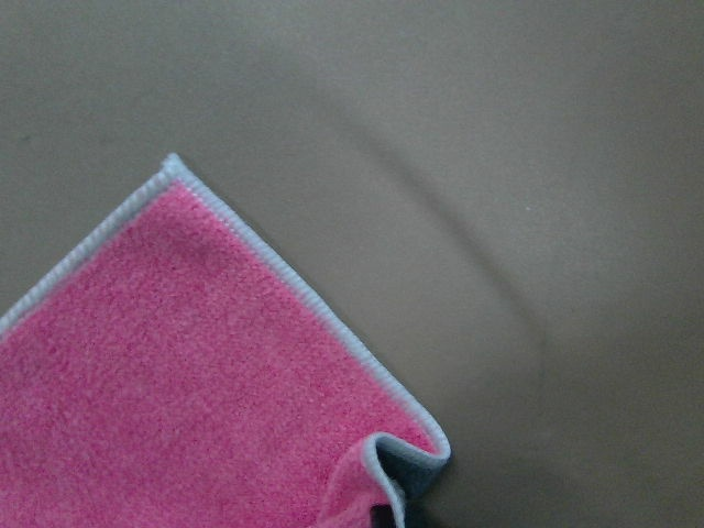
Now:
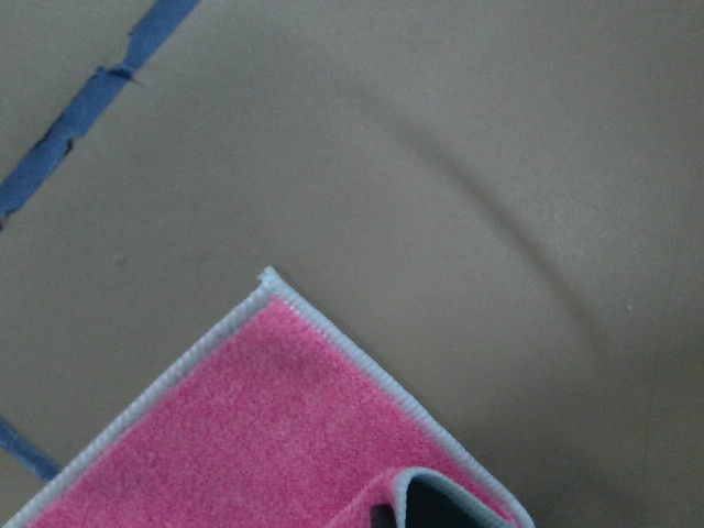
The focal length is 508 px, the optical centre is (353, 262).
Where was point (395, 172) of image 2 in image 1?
[300, 60]
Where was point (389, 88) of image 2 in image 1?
out of view
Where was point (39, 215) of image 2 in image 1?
out of view
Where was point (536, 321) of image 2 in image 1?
[439, 218]
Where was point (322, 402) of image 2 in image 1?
[225, 292]
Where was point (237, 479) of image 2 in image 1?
[137, 368]
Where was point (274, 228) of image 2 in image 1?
[178, 112]
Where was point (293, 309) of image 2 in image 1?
[195, 196]
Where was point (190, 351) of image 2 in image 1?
[92, 235]
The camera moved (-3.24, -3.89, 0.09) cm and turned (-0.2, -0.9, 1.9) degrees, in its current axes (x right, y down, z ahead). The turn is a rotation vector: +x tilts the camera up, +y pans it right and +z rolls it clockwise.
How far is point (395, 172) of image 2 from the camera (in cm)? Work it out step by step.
Match in image 1: (300, 60)
Lens distortion: small
With the camera's turn undone = (300, 60) rotated by (0.2, 0.9, -1.9) degrees = (301, 60)
Disparity in y = 60 - 172 = -112 px
Pixels from centre = 60 - 262 = -202 px
Depth = (focal length * move down - pixels from centre * move ahead) / disparity = (508 * (-3.89) - (-202) * 0.09) / (-112) = (-1976.12 - (-18.18)) / (-112) = -1957.94 / (-112) = 17.5 cm
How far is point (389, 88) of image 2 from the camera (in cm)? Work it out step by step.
Match in image 1: out of view, so can't triangulate
Depth ~ 17.2 cm
